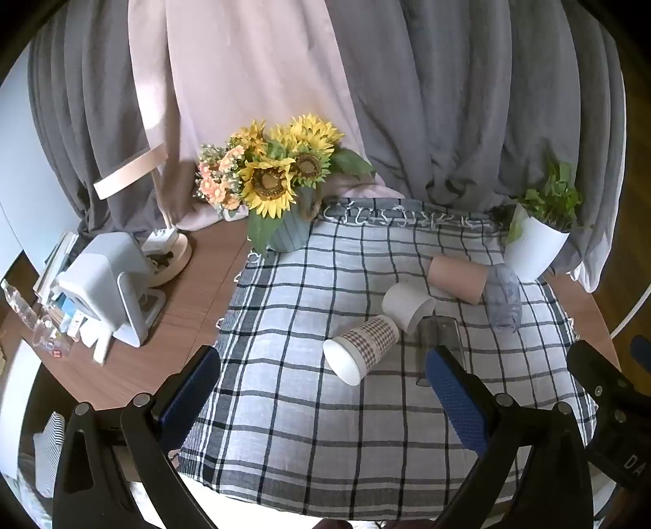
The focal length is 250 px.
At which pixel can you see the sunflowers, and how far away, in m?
(281,179), 0.345 m

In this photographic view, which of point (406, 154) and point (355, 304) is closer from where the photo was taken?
point (355, 304)

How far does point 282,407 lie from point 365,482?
156 millimetres

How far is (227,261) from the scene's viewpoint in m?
0.546

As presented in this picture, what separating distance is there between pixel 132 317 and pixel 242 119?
448 millimetres

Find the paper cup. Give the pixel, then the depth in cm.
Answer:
[361,346], 30.6 cm

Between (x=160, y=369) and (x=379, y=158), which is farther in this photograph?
(x=379, y=158)

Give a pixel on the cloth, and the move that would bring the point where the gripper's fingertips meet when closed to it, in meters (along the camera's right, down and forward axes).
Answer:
[309, 440], offset (-0.017, 0.180, 0.147)

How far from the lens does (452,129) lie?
0.414 meters

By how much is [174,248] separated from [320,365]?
458 mm

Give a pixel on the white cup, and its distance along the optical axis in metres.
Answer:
[408, 305], 0.348 metres

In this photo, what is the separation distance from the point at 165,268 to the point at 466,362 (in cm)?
62.8

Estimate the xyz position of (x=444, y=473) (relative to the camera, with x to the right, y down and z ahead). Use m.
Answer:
(0.158, 0.255, 0.220)

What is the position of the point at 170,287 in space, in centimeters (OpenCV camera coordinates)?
(-34.8, 2.6, 49.6)

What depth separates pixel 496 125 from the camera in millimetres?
331

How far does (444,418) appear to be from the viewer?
0.907 ft

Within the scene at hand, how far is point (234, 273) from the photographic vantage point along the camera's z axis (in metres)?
0.516

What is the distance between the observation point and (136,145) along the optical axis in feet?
1.660

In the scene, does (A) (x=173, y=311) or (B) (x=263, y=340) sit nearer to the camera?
(B) (x=263, y=340)

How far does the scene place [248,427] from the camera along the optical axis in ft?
0.952

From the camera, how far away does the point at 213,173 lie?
33.6cm
